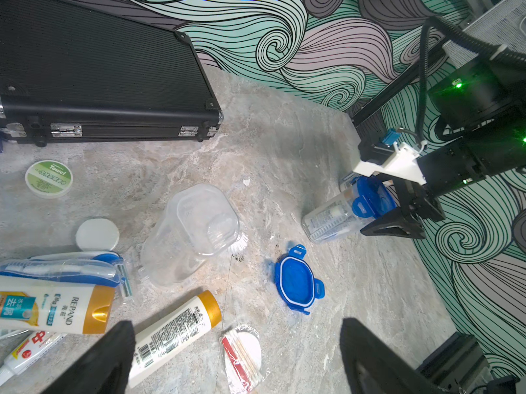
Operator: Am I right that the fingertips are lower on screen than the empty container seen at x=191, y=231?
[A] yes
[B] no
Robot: A
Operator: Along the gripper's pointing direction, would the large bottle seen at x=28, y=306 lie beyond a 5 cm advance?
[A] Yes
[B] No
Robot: A
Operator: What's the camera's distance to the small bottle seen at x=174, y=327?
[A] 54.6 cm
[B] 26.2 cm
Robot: B
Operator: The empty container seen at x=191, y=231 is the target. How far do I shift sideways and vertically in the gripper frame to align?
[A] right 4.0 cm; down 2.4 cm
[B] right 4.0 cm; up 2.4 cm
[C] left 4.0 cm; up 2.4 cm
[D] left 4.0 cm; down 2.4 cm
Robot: D
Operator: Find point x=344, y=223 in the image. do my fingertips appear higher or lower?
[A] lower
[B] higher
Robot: A
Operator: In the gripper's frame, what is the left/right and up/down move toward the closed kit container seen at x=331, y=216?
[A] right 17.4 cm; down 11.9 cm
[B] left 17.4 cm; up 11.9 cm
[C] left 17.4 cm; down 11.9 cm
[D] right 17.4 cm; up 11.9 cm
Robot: A
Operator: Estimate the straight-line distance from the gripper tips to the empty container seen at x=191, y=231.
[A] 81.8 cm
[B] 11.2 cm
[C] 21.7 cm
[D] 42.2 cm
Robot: B
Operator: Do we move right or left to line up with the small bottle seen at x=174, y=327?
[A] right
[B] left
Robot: B
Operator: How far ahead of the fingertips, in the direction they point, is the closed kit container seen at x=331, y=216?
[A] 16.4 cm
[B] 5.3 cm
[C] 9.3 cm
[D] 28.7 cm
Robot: D
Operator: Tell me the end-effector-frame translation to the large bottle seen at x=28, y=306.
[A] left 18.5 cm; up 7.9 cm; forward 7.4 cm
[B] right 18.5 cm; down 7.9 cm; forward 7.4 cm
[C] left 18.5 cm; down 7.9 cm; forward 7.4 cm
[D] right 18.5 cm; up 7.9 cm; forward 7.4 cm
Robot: C
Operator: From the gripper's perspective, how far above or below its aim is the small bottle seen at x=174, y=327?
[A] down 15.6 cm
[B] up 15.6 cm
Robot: A
